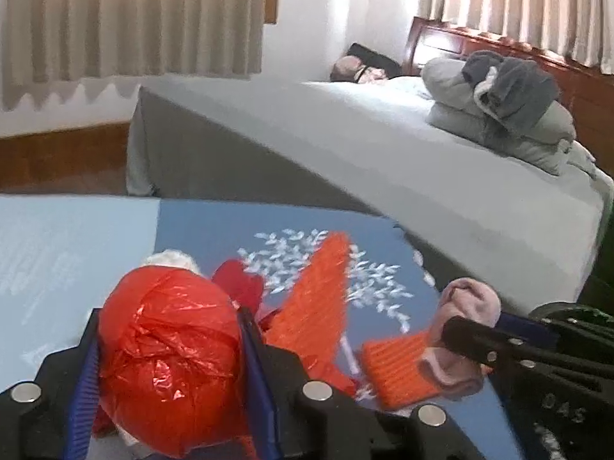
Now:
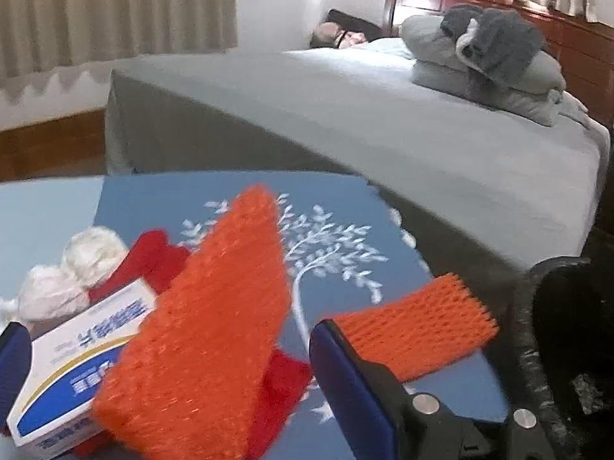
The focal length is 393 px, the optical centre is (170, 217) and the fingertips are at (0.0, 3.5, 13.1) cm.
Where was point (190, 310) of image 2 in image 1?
[293, 331]
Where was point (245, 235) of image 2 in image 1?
[326, 274]
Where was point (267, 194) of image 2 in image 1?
[346, 239]
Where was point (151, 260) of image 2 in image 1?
[235, 286]
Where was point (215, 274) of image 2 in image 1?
[308, 304]
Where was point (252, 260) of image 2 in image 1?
[328, 293]
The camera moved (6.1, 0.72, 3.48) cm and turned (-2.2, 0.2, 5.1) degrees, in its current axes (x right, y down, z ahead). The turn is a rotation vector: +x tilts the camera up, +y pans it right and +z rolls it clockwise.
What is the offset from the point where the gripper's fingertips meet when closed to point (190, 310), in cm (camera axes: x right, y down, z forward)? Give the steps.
In image 1: (293, 331)
Lens distortion: too large to triangulate
Estimated depth: about 15.7 cm
Right of the camera = (x - centre x) * depth / focal length = (190 - 170) * 15.7 / 393 = 0.8 cm
Down from the camera = (y - centre y) * depth / focal length = (310 - 217) * 15.7 / 393 = 3.7 cm
Offset = (right, down, depth) - fingertips = (0.8, 3.7, 15.7) - (0.0, 3.5, 13.1) = (0.8, 0.2, 2.6) cm
Between the fingers? no
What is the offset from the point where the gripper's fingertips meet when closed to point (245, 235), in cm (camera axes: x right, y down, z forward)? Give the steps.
In image 1: (326, 274)
Lens distortion: too large to triangulate
Estimated depth: about 18.8 cm
Right of the camera = (x - centre x) * depth / focal length = (245 - 170) * 18.8 / 393 = 3.6 cm
Down from the camera = (y - centre y) * depth / focal length = (235 - 217) * 18.8 / 393 = 0.9 cm
Offset = (right, down, depth) - fingertips = (3.6, 0.9, 18.8) - (0.0, 3.5, 13.1) = (3.6, -2.6, 5.7) cm
Between the fingers? no
